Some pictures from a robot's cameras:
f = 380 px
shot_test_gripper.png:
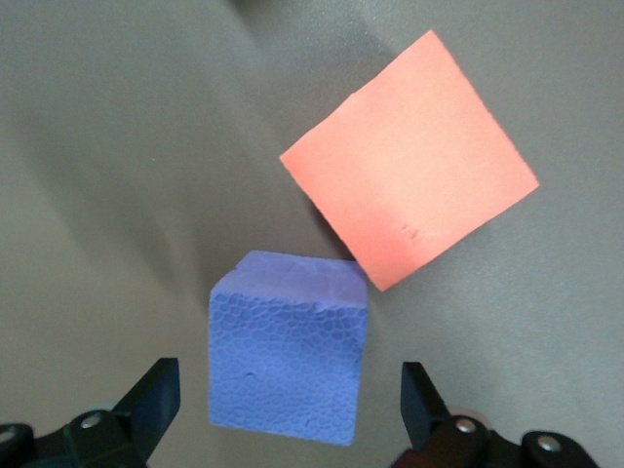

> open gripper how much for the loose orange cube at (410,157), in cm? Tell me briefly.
Somewhere near 6 cm.
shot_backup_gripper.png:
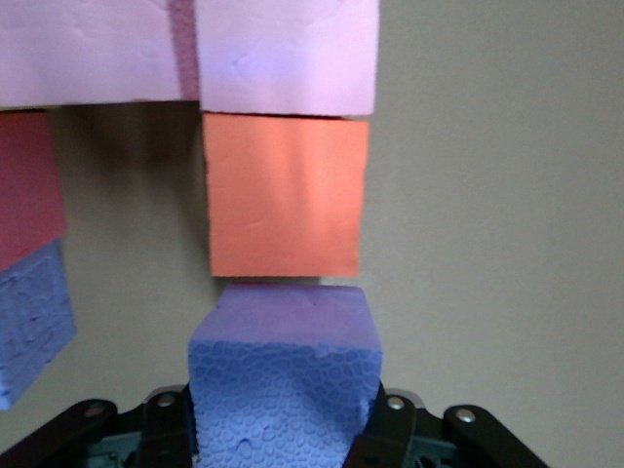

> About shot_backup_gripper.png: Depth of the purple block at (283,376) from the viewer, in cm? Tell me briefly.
11 cm from the camera.
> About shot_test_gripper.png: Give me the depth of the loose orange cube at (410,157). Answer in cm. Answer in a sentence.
I'd estimate 12 cm.
